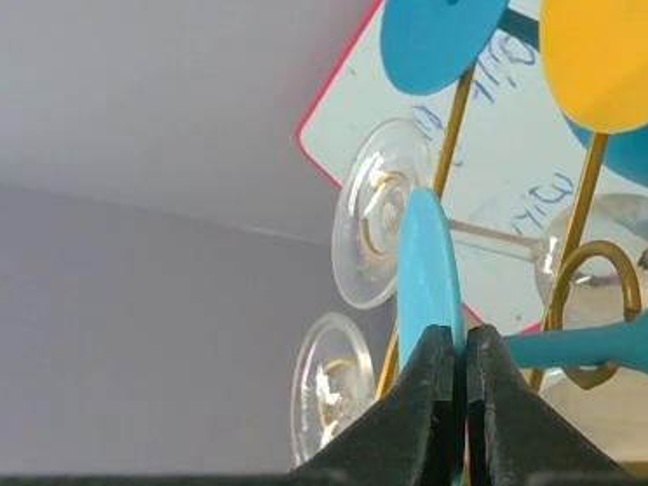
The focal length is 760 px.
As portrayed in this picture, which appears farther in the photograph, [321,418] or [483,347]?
[321,418]

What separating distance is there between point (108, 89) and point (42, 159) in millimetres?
194

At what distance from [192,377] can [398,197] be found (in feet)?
2.551

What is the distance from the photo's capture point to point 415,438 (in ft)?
0.286

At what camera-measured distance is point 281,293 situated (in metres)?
1.084

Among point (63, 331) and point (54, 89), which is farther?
point (63, 331)

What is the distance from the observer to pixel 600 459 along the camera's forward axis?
0.252ft

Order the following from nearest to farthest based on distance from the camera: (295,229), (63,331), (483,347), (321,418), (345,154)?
(483,347) → (321,418) → (345,154) → (63,331) → (295,229)

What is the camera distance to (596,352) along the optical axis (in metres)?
0.163

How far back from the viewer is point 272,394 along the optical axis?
1.032 metres

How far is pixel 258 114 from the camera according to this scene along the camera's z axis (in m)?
0.799

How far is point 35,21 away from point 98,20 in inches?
2.06

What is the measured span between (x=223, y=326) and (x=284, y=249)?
5.64 inches

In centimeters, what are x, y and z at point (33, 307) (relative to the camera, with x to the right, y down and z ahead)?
(-33.5, 7.7, 97.2)

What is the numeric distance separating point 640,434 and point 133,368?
2.083 feet

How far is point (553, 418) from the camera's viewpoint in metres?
0.090

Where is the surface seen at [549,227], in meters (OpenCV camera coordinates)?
(0.176, -0.012, 0.570)

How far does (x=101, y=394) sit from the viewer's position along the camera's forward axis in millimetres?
965

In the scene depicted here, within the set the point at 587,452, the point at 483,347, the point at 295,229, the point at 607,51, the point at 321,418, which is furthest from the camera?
the point at 295,229

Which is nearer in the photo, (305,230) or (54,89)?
(54,89)

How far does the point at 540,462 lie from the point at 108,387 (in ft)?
3.100

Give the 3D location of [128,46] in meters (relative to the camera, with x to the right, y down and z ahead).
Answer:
(-0.166, -0.171, 0.706)

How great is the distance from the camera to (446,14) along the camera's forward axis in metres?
0.258
